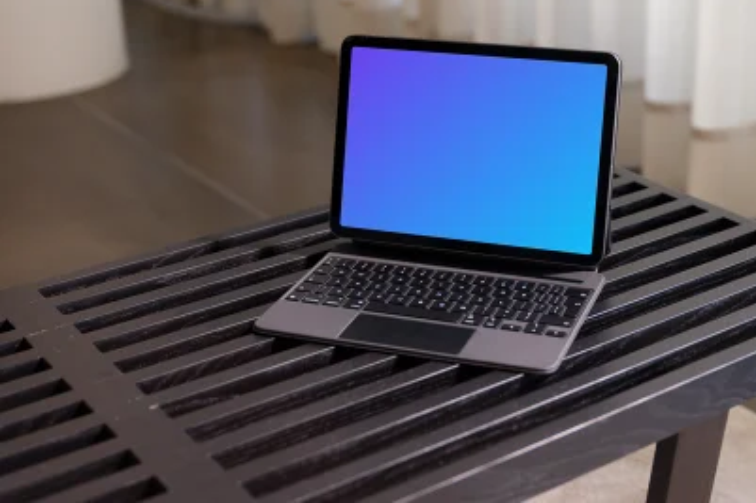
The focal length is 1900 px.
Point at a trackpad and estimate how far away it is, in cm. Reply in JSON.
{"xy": [408, 334], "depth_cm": 156.2}
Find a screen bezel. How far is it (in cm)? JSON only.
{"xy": [474, 243], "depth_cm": 168.6}
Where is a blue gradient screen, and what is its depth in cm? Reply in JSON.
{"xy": [474, 147], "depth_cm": 169.6}
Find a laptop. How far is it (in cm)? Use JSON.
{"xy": [464, 202], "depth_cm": 169.3}
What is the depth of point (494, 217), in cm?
168.3
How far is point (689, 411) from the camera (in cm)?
150.4
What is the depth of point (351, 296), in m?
1.63
